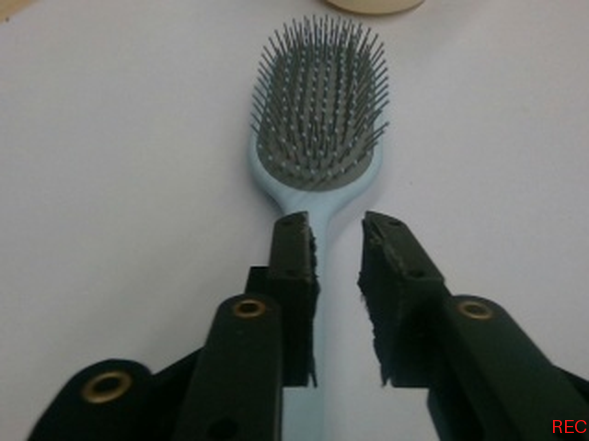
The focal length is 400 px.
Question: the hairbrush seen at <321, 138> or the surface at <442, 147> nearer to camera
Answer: The hairbrush seen at <321, 138>.

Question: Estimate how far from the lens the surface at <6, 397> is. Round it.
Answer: Roughly 7 inches.

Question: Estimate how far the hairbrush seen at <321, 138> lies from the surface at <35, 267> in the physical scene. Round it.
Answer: Roughly 6 inches.

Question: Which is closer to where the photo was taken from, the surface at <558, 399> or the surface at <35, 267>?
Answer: The surface at <558, 399>.

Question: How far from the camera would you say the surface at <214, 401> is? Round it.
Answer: Roughly 2 inches.

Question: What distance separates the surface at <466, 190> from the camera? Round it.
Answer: Roughly 9 inches.

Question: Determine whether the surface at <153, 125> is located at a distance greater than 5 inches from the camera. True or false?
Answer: True.

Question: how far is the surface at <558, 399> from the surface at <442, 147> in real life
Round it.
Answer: Roughly 8 inches.

